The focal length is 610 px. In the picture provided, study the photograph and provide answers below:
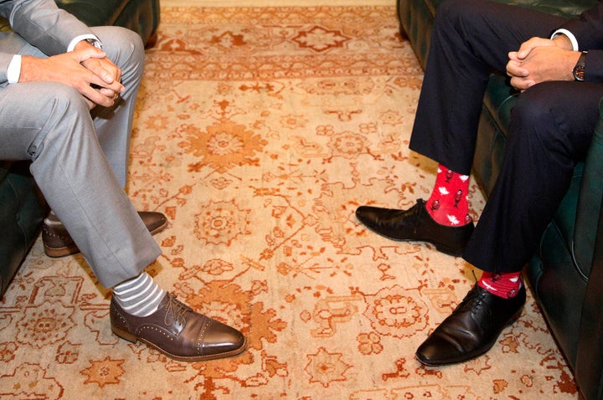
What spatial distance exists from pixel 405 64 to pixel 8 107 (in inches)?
71.1

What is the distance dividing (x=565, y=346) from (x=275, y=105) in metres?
1.43

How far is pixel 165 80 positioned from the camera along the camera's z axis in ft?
8.37

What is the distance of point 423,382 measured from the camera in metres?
1.42

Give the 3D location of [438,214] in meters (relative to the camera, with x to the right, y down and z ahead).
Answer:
(0.39, 0.04, 1.74)

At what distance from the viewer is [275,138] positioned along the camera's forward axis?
7.29ft

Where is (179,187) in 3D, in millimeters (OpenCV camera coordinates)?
(-400, -40, 2006)

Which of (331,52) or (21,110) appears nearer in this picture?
(21,110)

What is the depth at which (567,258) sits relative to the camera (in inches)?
52.4

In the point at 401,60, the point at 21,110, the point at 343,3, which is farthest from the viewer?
the point at 343,3

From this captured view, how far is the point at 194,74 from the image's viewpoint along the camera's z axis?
260cm

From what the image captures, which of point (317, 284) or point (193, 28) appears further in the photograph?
point (193, 28)

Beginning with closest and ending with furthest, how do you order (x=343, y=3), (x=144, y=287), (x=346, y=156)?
(x=144, y=287)
(x=346, y=156)
(x=343, y=3)

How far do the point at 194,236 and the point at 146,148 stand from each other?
0.51m

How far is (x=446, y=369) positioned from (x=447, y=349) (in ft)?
0.16

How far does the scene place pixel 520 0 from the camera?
6.43ft

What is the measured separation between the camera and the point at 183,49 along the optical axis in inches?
109

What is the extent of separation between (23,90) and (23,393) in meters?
0.68

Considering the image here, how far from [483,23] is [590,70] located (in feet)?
1.07

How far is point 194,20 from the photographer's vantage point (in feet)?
10.00

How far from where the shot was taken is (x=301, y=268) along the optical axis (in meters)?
1.72

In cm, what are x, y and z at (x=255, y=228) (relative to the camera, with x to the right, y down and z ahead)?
(-14, 9, 185)

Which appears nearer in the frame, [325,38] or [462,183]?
[462,183]
